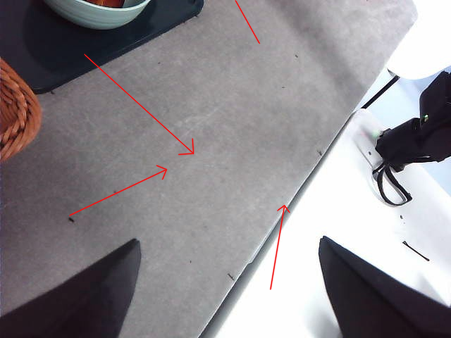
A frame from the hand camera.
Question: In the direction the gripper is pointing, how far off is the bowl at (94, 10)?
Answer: 8.3 in

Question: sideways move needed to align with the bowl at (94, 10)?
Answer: left 4.8 in

